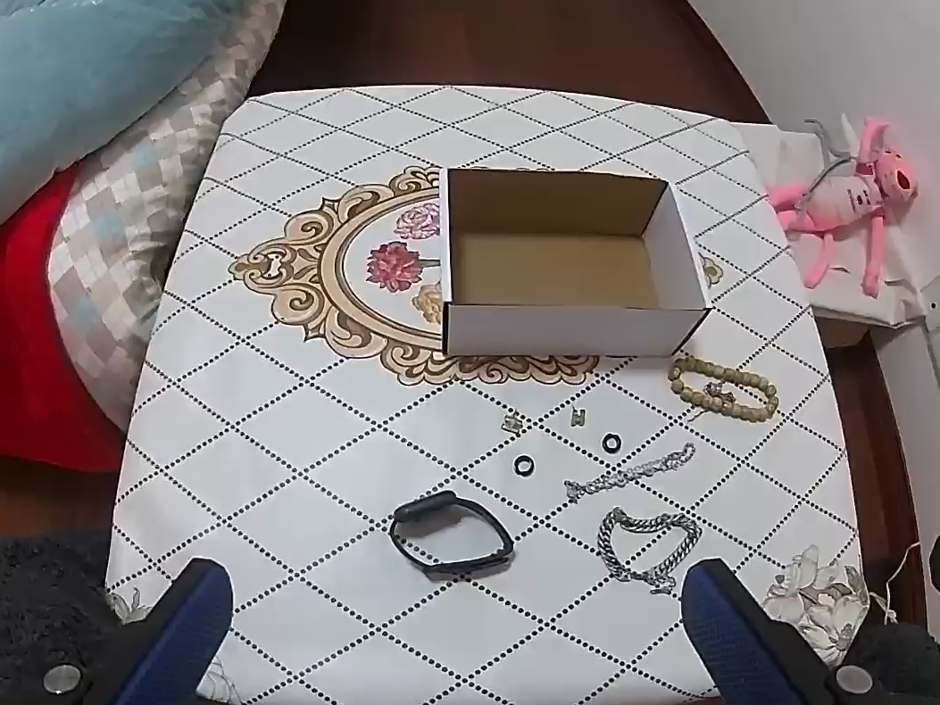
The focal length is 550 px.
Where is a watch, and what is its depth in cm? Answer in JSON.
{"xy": [451, 534], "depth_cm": 34.9}
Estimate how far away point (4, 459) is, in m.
0.798
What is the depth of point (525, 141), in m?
0.484
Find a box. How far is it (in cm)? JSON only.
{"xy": [569, 261], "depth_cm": 42.8}
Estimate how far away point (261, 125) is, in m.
0.487
